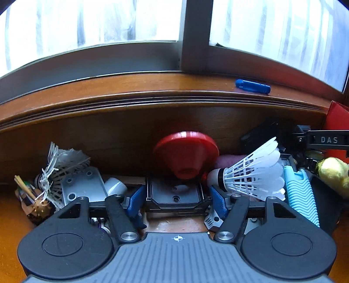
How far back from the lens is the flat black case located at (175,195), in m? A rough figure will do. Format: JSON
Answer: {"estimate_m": 0.15}
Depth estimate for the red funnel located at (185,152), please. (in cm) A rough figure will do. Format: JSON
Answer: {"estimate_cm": 15}
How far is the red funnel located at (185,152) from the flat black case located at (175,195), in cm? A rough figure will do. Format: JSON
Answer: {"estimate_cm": 4}
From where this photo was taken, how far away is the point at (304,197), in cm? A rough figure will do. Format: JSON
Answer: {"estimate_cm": 13}
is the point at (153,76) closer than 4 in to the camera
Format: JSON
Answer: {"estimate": false}
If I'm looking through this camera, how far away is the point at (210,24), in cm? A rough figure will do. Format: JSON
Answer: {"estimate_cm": 19}
